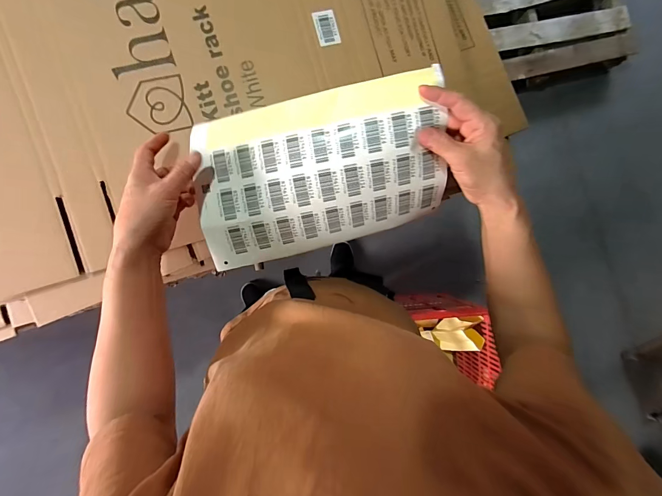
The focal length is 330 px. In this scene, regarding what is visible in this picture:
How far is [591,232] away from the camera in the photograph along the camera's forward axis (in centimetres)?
144.5

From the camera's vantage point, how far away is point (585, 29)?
1.215 m

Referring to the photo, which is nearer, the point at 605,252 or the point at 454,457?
the point at 454,457

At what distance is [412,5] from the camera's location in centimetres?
47.6

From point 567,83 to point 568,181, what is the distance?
15.98 inches

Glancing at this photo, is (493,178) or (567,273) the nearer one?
(493,178)

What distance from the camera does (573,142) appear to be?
4.547 feet

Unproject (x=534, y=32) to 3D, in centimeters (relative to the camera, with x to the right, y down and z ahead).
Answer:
(74.2, -78.8, 122.0)

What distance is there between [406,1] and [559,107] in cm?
120.4

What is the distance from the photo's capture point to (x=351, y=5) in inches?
18.36

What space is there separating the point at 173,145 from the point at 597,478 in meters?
0.508

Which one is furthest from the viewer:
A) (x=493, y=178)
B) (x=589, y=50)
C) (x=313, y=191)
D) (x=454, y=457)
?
(x=589, y=50)

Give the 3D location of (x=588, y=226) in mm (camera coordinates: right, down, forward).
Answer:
(1116, -91, 1448)

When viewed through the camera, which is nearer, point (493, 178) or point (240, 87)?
point (493, 178)

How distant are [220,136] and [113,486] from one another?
34.5 centimetres

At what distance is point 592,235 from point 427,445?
1.649 m

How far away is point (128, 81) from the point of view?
16.82 inches

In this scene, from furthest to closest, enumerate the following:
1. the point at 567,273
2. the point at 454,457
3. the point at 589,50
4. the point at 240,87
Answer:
the point at 567,273, the point at 589,50, the point at 240,87, the point at 454,457

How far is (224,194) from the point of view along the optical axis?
39.8 centimetres

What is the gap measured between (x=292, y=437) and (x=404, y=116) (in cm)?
32.1

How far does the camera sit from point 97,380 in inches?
12.96

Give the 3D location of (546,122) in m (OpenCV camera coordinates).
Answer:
(0.923, -0.536, 1.432)

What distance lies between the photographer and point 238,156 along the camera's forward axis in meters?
0.393
